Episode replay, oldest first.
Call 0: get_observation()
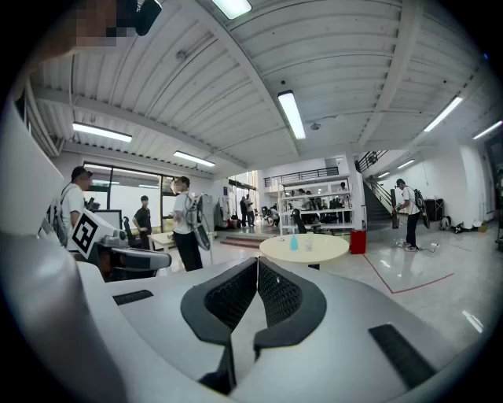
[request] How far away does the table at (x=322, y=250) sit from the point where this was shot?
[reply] 0.97 m
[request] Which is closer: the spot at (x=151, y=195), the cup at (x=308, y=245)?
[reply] the cup at (x=308, y=245)
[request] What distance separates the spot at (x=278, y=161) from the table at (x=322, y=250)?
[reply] 3.35 m
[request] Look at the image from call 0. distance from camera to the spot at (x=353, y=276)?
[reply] 1.40 m
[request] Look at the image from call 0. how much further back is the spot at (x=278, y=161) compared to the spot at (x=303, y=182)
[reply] 0.67 m
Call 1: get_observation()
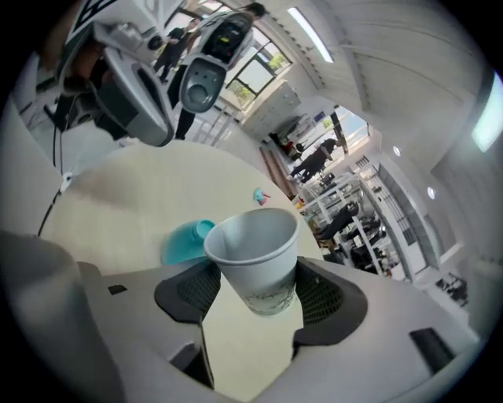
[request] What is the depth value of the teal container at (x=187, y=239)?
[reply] 0.12 m
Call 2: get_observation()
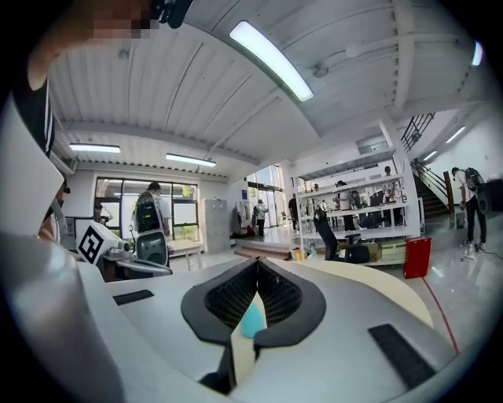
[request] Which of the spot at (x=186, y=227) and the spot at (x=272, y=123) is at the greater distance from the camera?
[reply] the spot at (x=186, y=227)
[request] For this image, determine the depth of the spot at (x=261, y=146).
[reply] 2.93 m
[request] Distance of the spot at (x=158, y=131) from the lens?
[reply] 1.71 m
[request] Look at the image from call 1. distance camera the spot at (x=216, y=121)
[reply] 2.17 m
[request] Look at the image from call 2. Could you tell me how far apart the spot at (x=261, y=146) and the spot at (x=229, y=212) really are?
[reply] 3.01 m
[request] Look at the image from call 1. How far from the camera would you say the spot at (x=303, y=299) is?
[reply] 0.08 m
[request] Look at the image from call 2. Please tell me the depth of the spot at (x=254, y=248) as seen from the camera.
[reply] 3.54 m
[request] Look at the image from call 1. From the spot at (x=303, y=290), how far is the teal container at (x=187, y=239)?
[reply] 0.12 m
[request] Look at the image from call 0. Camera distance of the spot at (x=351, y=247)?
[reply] 2.15 m
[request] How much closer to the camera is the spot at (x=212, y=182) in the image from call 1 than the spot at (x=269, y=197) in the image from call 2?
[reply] 5.52 m
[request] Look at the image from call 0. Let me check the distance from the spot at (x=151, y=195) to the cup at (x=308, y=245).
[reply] 4.63 m
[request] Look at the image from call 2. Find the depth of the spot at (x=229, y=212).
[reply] 4.89 m
